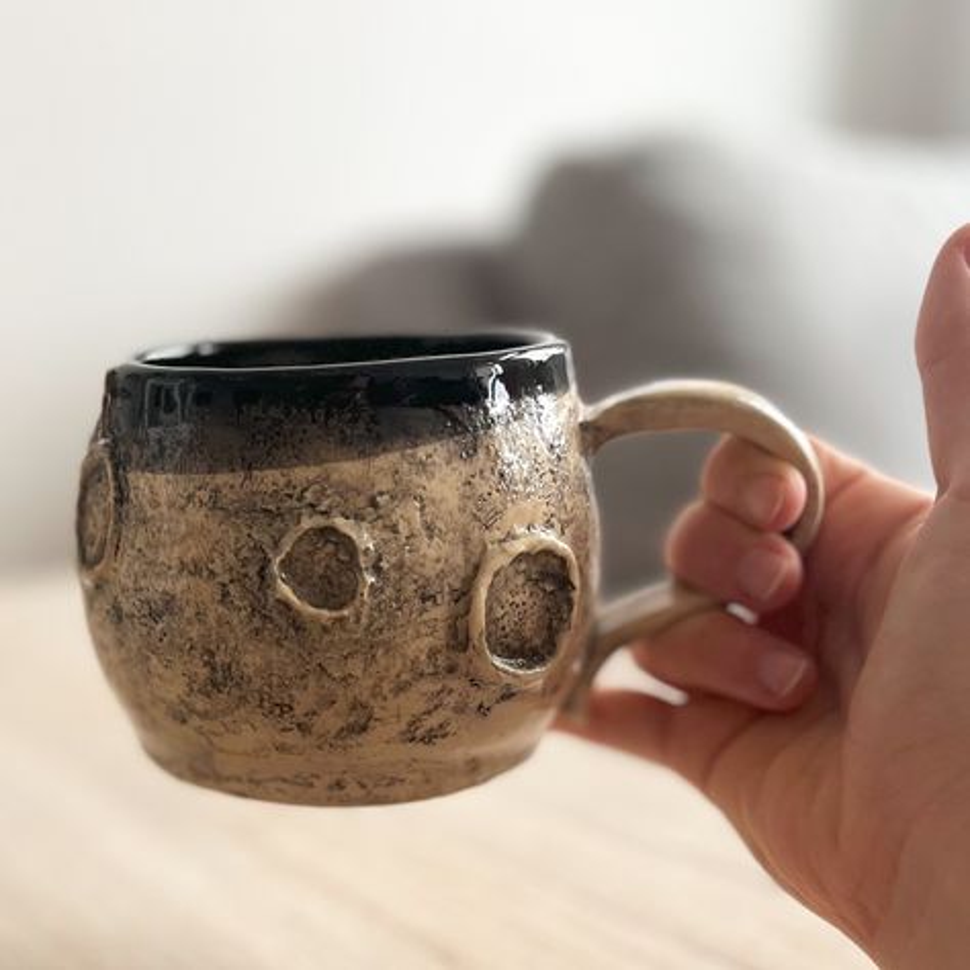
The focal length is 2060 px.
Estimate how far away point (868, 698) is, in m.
0.347
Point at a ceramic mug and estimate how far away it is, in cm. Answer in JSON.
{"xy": [367, 553], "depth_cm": 31.8}
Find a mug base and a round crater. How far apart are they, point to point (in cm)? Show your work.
Mug base: at (338, 780), depth ≈ 33.3 cm
Round crater: at (528, 608), depth ≈ 33.1 cm
Difference across the image ≈ 4.1 cm
Depth difference = 33.3 - 33.1 = 0.2 cm
Total distance = √(difference across the image² + depth difference²) = √(4.1² + 0.2²) = 4.1 cm
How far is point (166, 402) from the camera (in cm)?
32.5
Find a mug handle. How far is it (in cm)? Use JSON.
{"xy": [670, 418], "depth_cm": 35.7}
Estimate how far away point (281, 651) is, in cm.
32.0
